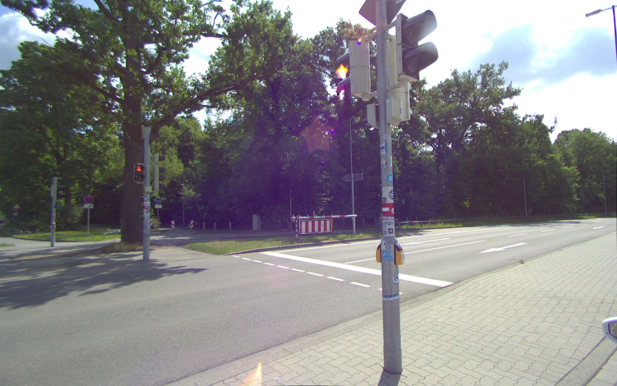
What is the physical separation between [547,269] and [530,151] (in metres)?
43.5

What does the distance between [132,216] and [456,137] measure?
48762 mm

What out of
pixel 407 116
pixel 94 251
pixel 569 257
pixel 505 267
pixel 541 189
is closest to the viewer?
pixel 407 116

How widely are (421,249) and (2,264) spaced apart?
515 inches

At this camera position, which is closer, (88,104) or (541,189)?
(88,104)

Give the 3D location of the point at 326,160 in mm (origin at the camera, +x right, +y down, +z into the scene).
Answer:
(1494, -3077, 29655)

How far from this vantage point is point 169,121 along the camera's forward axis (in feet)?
45.9

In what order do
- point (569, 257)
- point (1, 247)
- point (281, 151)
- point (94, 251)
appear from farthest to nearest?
point (281, 151) > point (1, 247) > point (94, 251) > point (569, 257)

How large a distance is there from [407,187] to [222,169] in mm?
23323

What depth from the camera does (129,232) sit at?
13.7m

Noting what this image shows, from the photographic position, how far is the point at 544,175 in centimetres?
5020

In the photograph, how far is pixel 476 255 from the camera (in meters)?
9.91

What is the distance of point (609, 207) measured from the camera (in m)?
71.2

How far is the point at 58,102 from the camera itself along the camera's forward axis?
33837mm

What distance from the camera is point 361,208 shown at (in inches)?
1261

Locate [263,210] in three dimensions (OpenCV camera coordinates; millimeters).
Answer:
(-4292, 1368, 28887)

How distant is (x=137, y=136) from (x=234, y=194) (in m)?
14.9

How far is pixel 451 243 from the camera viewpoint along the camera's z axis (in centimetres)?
1293

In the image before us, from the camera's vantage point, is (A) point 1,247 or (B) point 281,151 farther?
(B) point 281,151

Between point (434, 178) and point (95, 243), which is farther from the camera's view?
point (434, 178)

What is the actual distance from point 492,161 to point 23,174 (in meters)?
57.7

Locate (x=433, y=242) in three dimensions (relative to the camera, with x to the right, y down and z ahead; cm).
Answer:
(526, 193, 1357)

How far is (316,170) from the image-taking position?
2682 centimetres
